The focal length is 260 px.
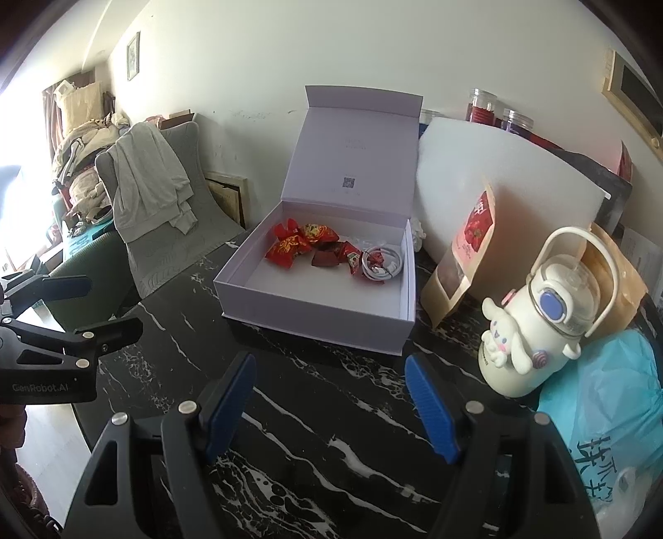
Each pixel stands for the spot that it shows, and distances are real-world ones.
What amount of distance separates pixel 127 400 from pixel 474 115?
28.06 inches

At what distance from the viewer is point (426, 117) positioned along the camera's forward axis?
0.42 meters

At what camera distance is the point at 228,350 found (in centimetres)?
26.9

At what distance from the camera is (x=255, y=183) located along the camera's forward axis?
89.4 centimetres

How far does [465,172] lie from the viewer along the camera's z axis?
0.31 m

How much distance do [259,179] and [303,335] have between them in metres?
0.78

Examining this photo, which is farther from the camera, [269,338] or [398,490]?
[269,338]

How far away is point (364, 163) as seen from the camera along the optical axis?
1.326ft

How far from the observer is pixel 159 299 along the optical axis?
0.32 m

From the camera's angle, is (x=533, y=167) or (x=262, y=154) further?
(x=262, y=154)

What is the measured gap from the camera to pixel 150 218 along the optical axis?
0.72 meters

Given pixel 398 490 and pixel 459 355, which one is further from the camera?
pixel 459 355

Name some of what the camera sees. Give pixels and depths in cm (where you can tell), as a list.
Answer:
- snack pouch (460,265): 25.4 cm
- coiled white cable (379,265)
- blue plastic bag (605,419)
- black marble table (315,415): 22.4 cm
- white board (497,178): 26.3 cm
- white box (307,315): 26.4 cm

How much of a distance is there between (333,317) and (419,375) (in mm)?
163

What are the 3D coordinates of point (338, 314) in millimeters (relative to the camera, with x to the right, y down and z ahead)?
(8, 27, 252)

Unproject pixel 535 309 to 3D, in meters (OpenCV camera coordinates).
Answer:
(0.184, 0.020, 0.172)

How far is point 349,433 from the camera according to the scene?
211 mm

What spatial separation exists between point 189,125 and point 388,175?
0.87 m
